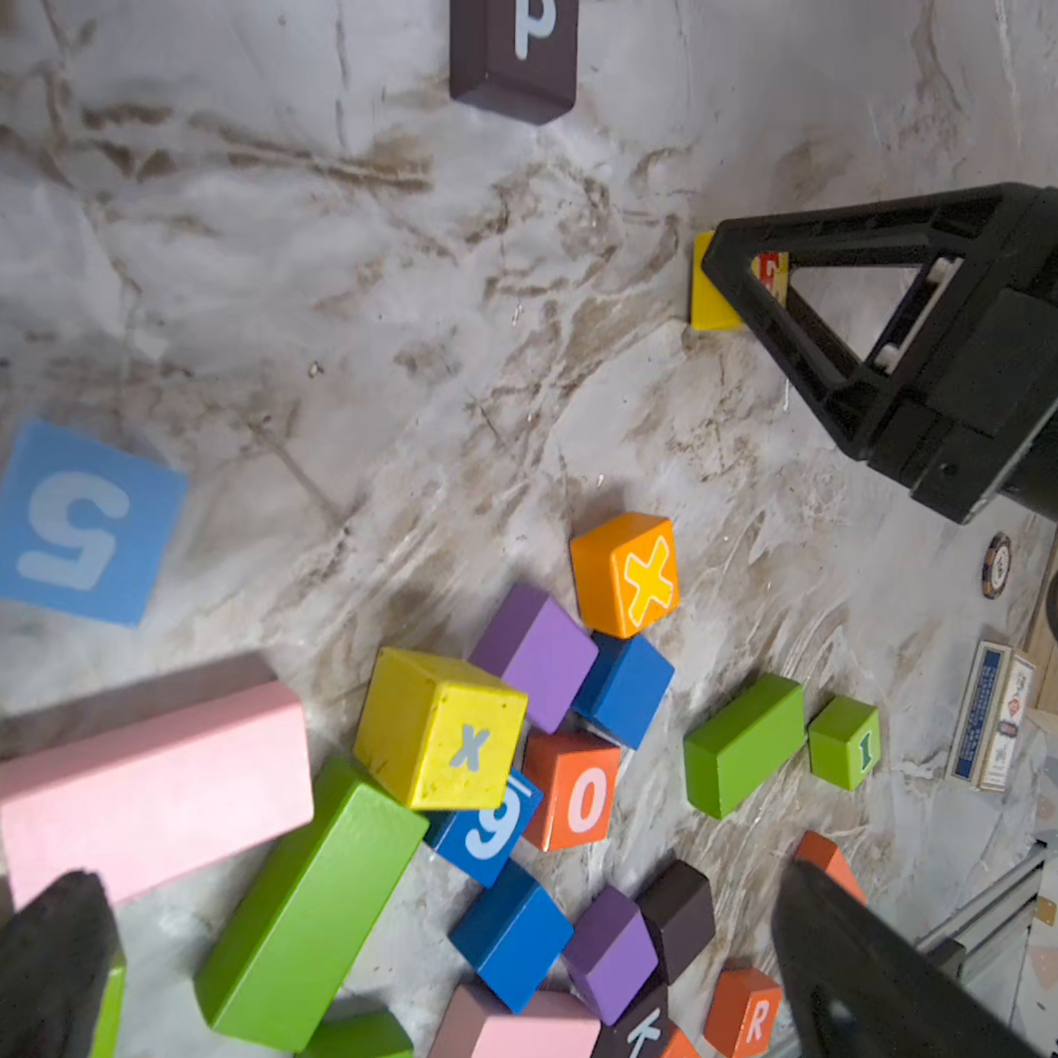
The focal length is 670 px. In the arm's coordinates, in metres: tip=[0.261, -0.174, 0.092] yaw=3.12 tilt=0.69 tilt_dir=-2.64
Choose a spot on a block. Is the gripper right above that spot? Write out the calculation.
Block: at (83, 515)
Spot straight below the gripper: (266, 723)
Gap right in the picture ≈ -0.033 m
Gap up in the picture ≈ 0.046 m
Picture right, in the arm's axes = (cos(yaw), sin(yaw)) = (cos(3.12), sin(3.12)) = (-1.000, 0.022)
Picture up, in the arm's axes = (-sin(yaw), cos(yaw)) = (-0.022, -1.000)
Move = gap right * picture right + gap up * picture up = -0.033 * (-1.000, 0.022) + 0.046 * (-0.022, -1.000) = (0.032, -0.047) m
Target = tip + move = (0.261, -0.174) + (0.032, -0.047) = (0.293, -0.221) m
Distance to move = sqrt(0.032^2 + (-0.047)^2) = 0.057 m
Lined up (within 0.02 m)? 0.057 >= 0.02, so no
